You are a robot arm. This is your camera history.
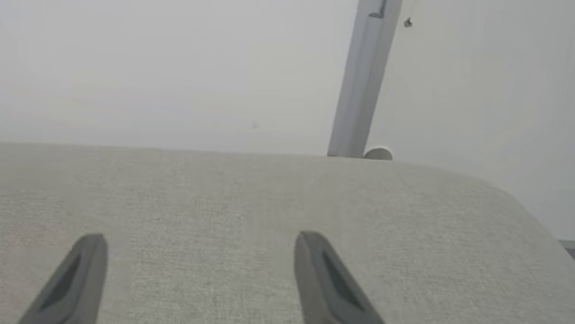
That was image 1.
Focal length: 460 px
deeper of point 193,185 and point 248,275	point 193,185
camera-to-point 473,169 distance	801mm
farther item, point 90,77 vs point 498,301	point 90,77
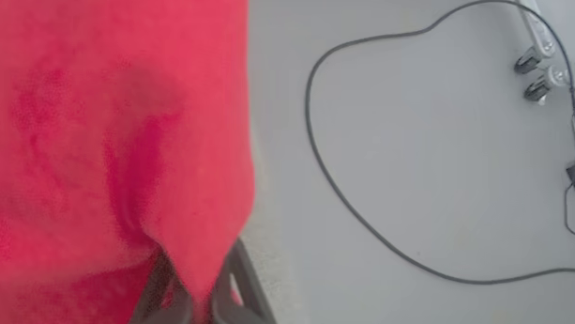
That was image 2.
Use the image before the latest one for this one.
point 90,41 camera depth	538mm
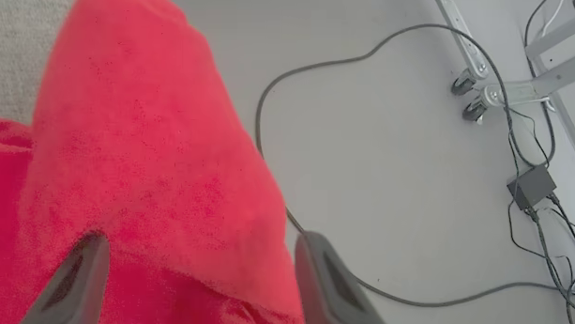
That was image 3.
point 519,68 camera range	1075mm
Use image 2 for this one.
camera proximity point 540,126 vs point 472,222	point 472,222
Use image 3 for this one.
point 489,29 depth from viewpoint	1083mm
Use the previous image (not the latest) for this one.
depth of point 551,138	938mm
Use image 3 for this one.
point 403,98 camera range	887mm
